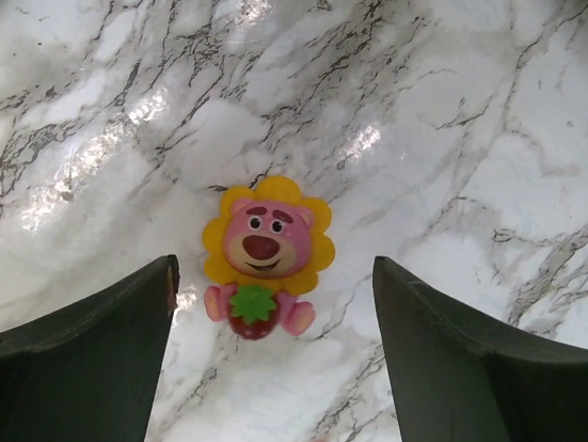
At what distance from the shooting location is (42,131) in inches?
6.67

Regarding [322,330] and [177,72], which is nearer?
[177,72]

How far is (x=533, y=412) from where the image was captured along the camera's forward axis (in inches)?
2.18

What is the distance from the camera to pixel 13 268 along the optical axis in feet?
0.602

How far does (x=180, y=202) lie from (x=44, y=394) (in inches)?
4.95

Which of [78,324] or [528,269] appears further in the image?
[528,269]

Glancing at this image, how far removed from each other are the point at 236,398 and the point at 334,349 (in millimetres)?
59

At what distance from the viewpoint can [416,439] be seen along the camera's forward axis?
0.101 metres

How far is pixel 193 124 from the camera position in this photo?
180 millimetres

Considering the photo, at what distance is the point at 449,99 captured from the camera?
19.9 centimetres

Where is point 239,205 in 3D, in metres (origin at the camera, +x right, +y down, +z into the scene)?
(-0.022, -0.006, 0.172)

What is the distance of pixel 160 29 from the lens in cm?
16.7

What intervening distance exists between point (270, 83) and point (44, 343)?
139 mm

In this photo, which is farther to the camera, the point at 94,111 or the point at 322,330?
the point at 322,330

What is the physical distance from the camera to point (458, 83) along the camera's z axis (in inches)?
7.78

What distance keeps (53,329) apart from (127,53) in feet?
0.408

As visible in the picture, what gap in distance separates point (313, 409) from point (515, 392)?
201 millimetres

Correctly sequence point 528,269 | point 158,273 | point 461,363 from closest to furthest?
point 461,363, point 158,273, point 528,269

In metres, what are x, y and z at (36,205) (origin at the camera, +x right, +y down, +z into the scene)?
(-0.111, -0.007, 0.177)

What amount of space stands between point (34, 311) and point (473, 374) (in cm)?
19.3

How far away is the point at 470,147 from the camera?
209 mm

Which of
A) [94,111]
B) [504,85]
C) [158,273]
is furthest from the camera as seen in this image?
[504,85]

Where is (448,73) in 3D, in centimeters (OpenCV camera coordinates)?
(7.3, -7.0, 19.5)
